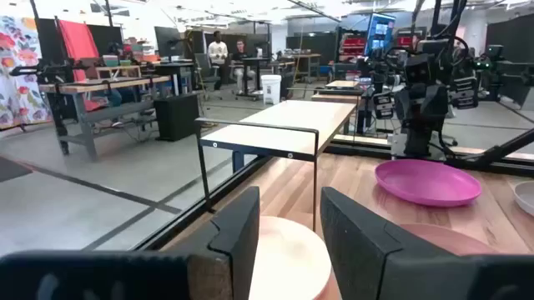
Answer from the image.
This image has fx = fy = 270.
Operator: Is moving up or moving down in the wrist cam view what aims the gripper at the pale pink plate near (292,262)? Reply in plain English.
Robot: As shown by the wrist cam, the gripper reaches the pale pink plate near (292,262) in aim by moving down.
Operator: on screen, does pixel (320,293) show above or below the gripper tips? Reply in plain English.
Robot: In the 2D image, pixel (320,293) is below the gripper tips.
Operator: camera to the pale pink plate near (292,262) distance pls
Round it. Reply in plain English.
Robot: The camera is separated from the pale pink plate near (292,262) by 0.38 m.
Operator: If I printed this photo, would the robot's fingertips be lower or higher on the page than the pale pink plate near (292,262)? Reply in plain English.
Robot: The robot's fingertips are higher in the photo.
